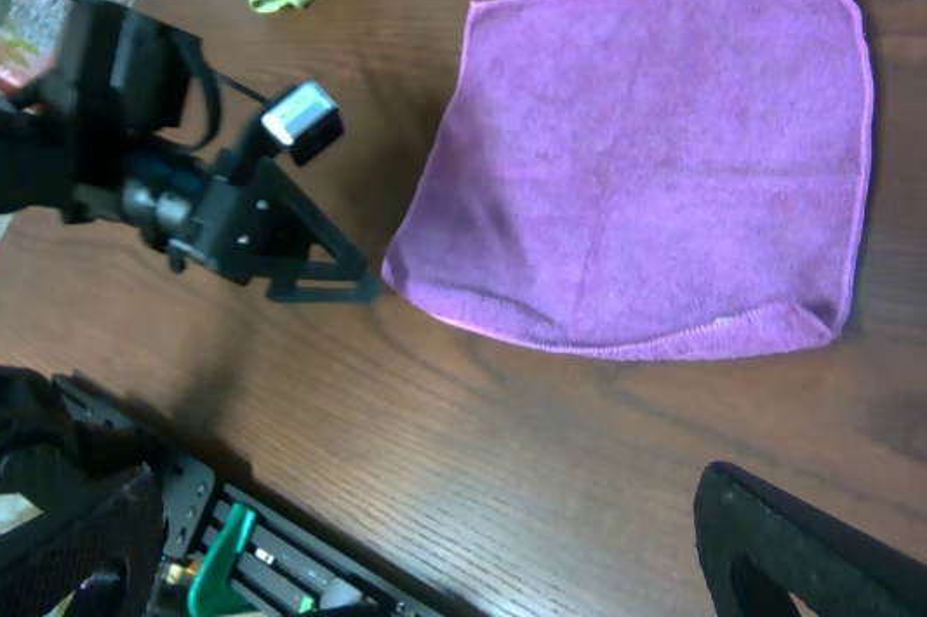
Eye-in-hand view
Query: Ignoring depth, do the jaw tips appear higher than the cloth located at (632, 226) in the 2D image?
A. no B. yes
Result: A
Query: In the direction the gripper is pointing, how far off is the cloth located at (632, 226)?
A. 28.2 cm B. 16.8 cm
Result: A
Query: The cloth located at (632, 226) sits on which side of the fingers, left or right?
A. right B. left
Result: A
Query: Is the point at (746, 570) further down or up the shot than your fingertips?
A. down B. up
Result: A
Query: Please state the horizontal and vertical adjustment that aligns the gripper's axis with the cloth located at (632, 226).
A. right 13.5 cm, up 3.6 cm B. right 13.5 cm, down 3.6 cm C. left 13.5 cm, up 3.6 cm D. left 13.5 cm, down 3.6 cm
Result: B
